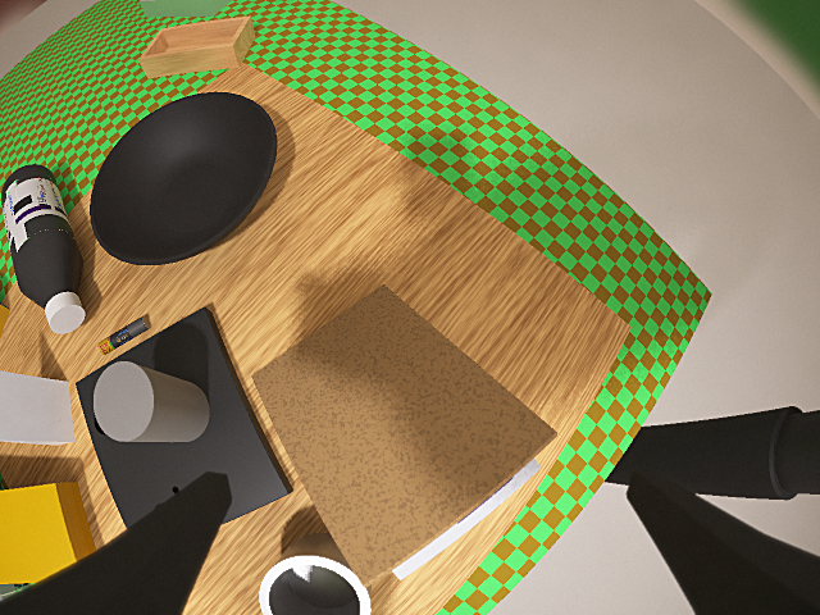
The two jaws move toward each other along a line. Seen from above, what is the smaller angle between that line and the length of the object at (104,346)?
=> 30°
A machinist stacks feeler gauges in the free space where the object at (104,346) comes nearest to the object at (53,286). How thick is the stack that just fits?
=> 2 cm
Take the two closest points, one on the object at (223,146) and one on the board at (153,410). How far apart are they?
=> 3 cm
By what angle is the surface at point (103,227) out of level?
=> 63°
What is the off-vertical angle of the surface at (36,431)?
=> 14°
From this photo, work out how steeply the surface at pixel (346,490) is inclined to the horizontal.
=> 34°
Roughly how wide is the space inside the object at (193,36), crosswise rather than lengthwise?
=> 5 cm
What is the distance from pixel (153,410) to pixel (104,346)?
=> 13 cm
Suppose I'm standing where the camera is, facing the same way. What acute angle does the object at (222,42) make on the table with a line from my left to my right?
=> 3°
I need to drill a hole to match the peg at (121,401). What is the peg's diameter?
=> 4 cm
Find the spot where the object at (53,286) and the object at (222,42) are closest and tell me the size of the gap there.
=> 15 cm
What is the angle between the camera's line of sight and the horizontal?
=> 72°
